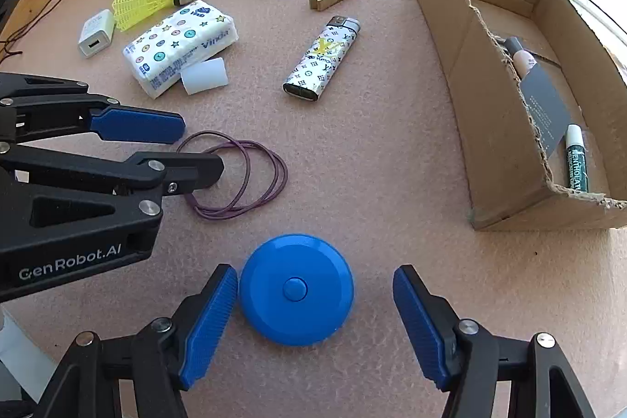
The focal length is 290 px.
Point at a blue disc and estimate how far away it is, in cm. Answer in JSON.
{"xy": [295, 288], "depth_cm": 11.2}
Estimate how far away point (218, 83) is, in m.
0.16
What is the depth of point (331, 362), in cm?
11.5
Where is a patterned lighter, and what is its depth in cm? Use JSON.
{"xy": [311, 76], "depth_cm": 15.5}
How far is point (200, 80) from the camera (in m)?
0.16
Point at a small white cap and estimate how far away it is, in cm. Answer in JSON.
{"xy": [201, 76], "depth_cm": 15.7}
